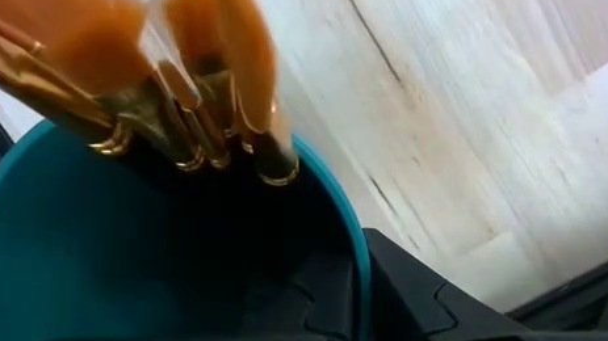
Q1. Pixel <101, 315> is how far from the camera? Use inches. Roughly is fine.
A1. 5 in

Q2. Judge whether pixel <34, 215> lies more than 3 in away from the camera. (yes/no)
A2. yes

Q3. How far is pixel <537, 40> located from pixel <183, 302>? Use inches. Roughly is fine.
A3. 7 in

Q4. Is it more than 10 in from the camera to pixel <445, 129>? (yes/no)
A4. no

Q5. Which one's further back, pixel <524, 60> or pixel <183, 302>?
A5. pixel <524, 60>

Q6. the camera and pixel <490, 84> more than 4.8 in apart? (yes/no)
A6. yes

Q7. Estimate the camera's range to pixel <537, 40>. Use inches. Roughly is fine.
A7. 7 in

Q8. how far is it pixel <445, 129> to pixel <101, 315>
Use inches. Roughly is fine.
A8. 6 in

